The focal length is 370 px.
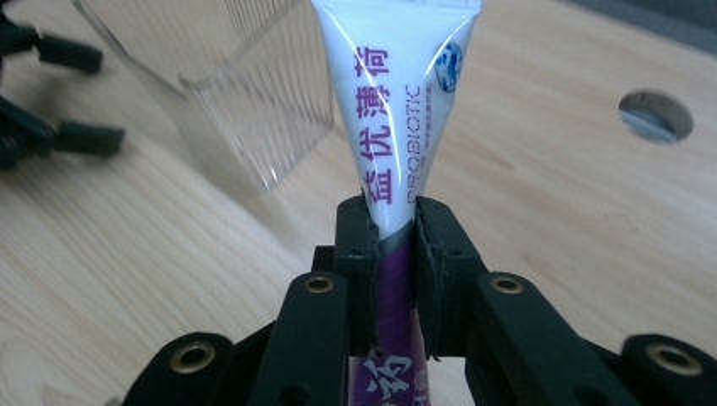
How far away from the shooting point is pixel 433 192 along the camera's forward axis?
25.3 cm

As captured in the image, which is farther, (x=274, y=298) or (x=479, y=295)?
(x=274, y=298)

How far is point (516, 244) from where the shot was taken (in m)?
0.232

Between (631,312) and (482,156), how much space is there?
0.130 metres

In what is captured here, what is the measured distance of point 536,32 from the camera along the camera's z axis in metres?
0.322

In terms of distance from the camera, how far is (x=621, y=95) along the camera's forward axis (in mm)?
284

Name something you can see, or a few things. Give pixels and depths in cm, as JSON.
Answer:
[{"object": "round grey grommet", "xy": [656, 115], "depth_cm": 28.0}, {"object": "white-and-purple tube", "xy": [398, 102], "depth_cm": 8.3}]

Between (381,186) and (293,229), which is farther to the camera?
(293,229)

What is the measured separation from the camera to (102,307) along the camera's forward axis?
0.735 ft

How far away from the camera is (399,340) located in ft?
0.305

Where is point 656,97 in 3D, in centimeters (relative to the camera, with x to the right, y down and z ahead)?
(23.2, -8.2, 28.3)

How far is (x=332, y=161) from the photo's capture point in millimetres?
268

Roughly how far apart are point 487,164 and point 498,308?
21.4 cm

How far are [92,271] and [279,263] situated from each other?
0.401 ft

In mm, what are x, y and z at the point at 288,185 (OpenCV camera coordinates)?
(-49, -12, 260)

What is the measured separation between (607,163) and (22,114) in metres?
0.390

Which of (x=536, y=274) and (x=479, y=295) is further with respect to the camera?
(x=536, y=274)

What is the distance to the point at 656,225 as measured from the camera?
0.767 feet
